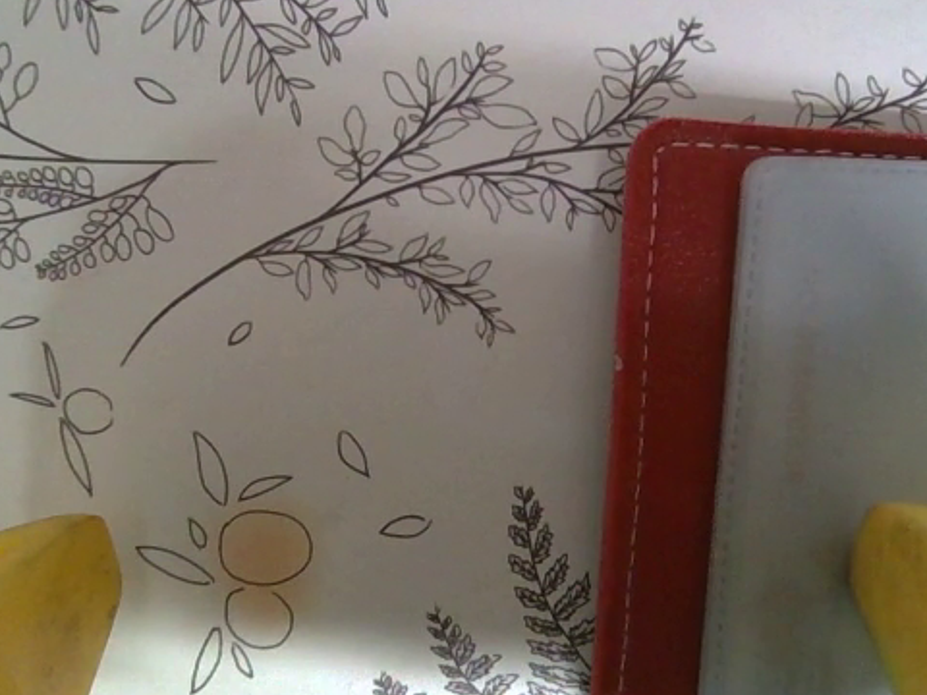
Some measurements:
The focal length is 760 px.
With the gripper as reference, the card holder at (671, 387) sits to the right.
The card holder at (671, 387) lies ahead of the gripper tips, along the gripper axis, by 0.011 m.
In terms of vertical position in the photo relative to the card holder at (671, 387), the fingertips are further down.
